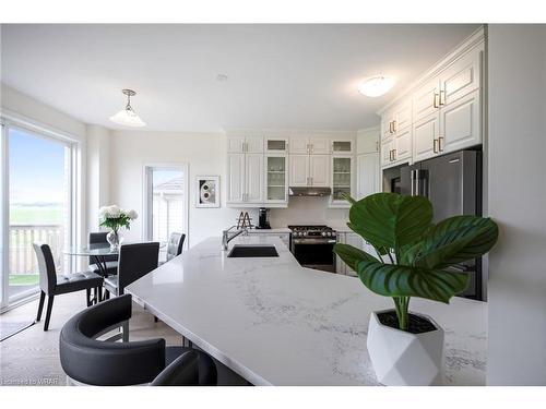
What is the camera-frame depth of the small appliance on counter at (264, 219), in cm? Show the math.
Opposite edges: (263, 207), (263, 229)
Physical size parallel to the image plane ≈ 37.3 cm
Apparent size = 229 - 207 = 22 px
Focal length ≈ 250 px
Depth = focal length · physical size / apparent size = 250 · 37.3 / 22 = 423.9 cm
